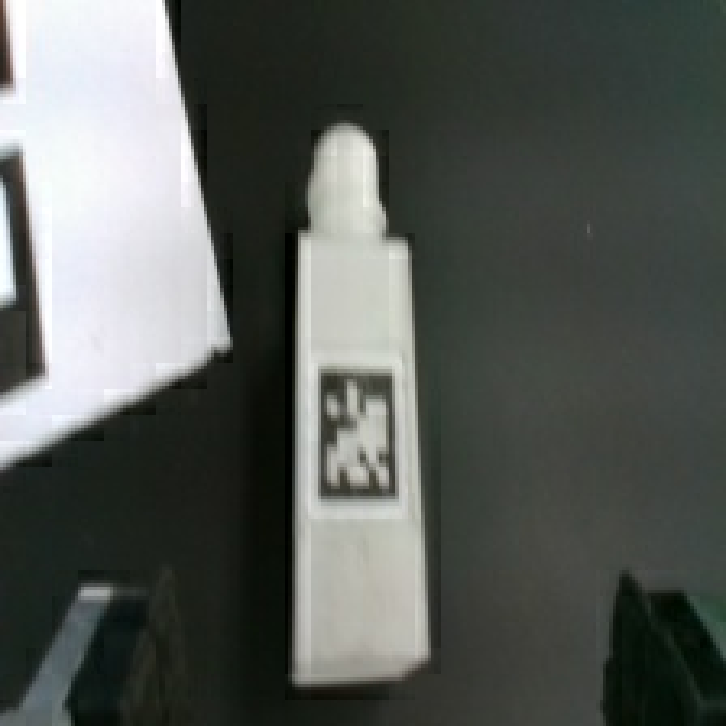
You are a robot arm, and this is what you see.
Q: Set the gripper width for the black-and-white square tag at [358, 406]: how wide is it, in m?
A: Approx. 0.018 m
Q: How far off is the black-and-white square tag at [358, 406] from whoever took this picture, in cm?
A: Approx. 13.0 cm
